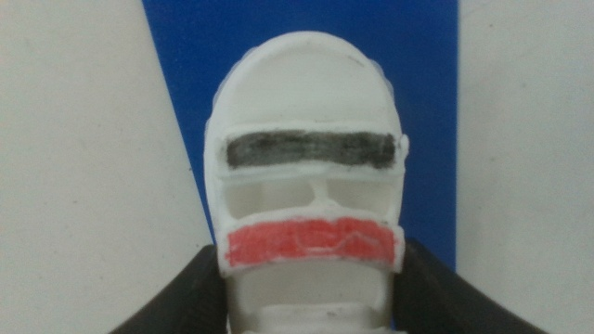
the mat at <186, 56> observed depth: 13.8 centimetres
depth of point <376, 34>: 13.5 centimetres
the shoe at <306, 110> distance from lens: 9.4 centimetres
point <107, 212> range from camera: 16.0 centimetres
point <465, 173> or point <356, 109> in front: Point <356, 109>
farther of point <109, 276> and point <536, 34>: Point <109, 276>
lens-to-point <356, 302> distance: 9.5 centimetres
